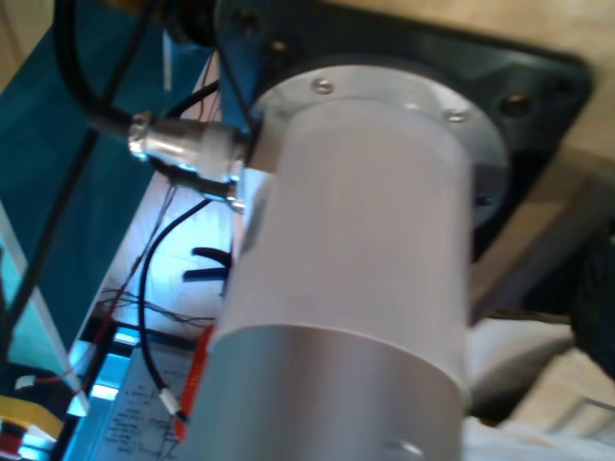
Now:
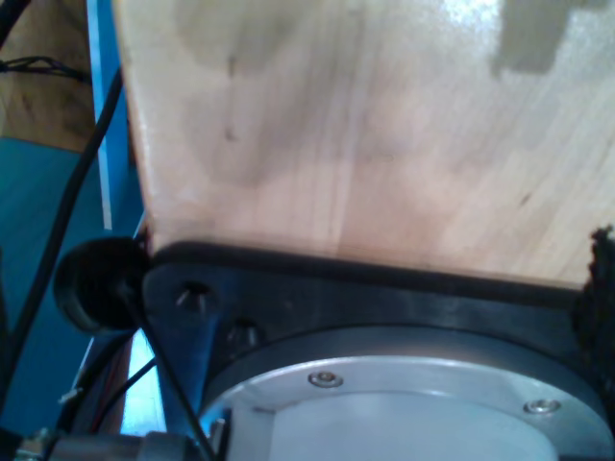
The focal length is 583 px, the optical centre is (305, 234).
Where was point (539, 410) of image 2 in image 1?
[455, 119]
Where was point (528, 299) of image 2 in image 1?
[449, 36]
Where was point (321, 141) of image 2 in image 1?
out of view
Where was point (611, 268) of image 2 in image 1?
moved
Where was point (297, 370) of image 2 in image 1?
[304, 75]
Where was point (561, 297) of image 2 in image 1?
[470, 36]
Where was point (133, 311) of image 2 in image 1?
[207, 35]
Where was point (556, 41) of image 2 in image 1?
out of view
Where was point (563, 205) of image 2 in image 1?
out of view
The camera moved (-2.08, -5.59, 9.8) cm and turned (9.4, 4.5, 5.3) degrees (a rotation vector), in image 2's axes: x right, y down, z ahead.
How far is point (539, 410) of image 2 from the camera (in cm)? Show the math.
In image 1: (455, 119)
Lens distortion: small
Without the rotation = (455, 119) rotated by (-9.4, -4.5, -5.3) degrees = (398, 206)
Disparity in y = 206 - 410 = -204 px
Pixels from centre = 206 - 234 = -28 px
Depth = (focal length * move down - pixels from centre * move ahead) / disparity = (583 * (-5.59) - (-28) * 9.8) / (-204) = (-3258.97 - (-274.4)) / (-204) = -2984.57 / (-204) = 14.6 cm
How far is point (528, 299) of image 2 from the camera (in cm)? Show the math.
In image 1: (449, 36)
Lens distortion: small
Without the rotation = (449, 36) rotated by (-9.4, -4.5, -5.3) degrees = (383, 130)
Disparity in y = 130 - 299 = -169 px
Pixels from centre = 130 - 234 = -104 px
Depth = (focal length * move down - pixels from centre * move ahead) / disparity = (583 * (-5.59) - (-104) * 9.8) / (-169) = (-3258.97 - (-1019.2)) / (-169) = -2239.77 / (-169) = 13.3 cm
